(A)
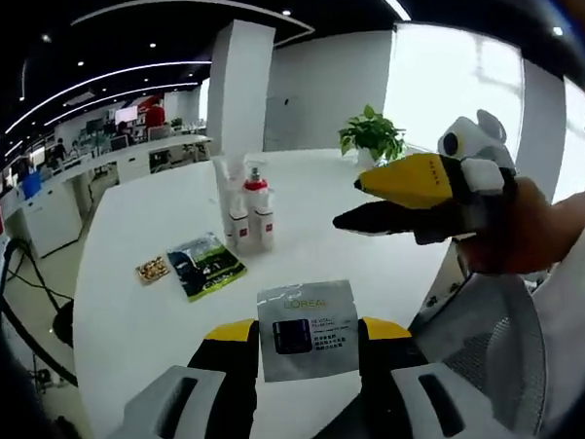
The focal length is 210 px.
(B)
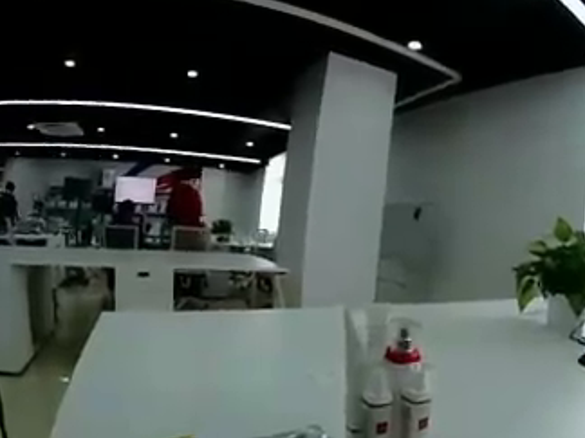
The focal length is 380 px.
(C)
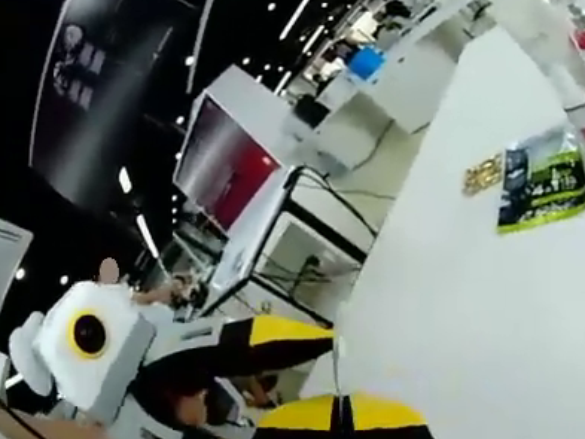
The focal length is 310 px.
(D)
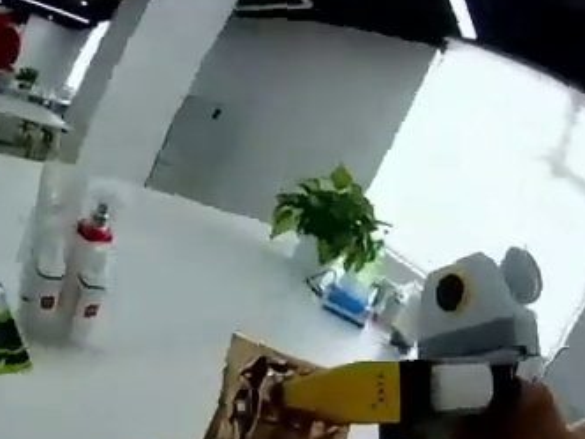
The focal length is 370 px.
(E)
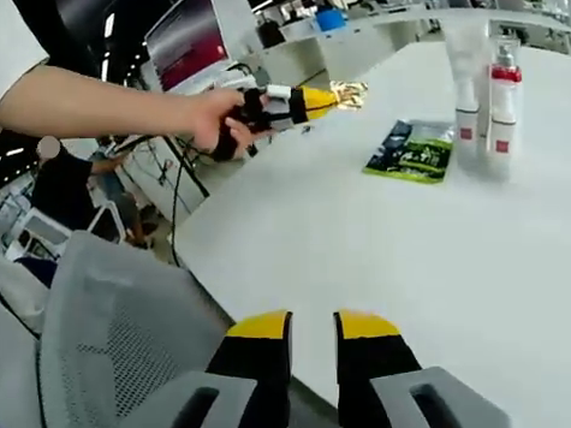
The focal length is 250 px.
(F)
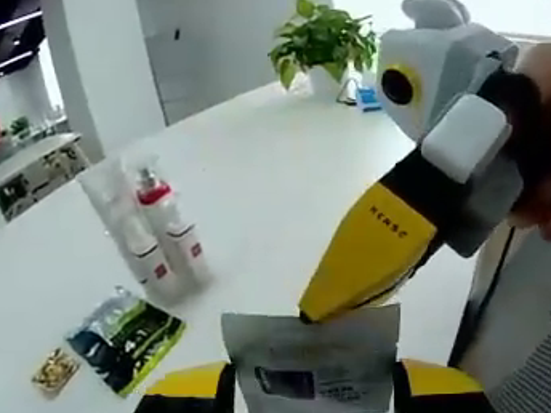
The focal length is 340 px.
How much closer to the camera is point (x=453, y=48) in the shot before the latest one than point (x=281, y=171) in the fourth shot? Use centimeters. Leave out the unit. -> 280.9
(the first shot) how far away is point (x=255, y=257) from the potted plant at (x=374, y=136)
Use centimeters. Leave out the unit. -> 94.4
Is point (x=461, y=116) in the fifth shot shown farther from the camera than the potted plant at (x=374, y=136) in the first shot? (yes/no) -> No
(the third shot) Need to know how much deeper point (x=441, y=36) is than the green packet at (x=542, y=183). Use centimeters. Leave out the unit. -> 211.9
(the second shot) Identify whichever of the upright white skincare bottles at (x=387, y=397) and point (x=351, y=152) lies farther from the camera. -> point (x=351, y=152)
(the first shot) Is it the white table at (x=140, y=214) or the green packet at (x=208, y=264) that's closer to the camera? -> green packet
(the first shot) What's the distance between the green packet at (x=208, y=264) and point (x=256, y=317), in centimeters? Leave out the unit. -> 13.9
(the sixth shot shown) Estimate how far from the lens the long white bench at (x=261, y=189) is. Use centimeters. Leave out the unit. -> 59.7
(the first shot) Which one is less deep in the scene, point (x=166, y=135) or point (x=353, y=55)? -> point (x=353, y=55)
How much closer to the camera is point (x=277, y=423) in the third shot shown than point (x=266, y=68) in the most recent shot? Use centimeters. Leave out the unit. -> 267.3
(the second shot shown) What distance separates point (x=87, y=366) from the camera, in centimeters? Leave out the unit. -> 57.8
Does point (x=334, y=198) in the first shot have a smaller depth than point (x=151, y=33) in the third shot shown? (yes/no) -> No
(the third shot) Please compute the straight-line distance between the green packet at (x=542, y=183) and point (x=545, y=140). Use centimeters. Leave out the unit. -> 8.5
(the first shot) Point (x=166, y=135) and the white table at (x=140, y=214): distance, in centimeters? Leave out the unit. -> 324.1
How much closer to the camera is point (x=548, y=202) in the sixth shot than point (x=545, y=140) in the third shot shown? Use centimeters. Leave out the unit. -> 18.0
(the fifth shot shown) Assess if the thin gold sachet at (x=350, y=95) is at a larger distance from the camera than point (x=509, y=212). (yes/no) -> Yes
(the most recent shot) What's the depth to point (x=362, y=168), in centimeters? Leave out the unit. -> 58.3
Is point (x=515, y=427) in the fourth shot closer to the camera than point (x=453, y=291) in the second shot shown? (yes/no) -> Yes
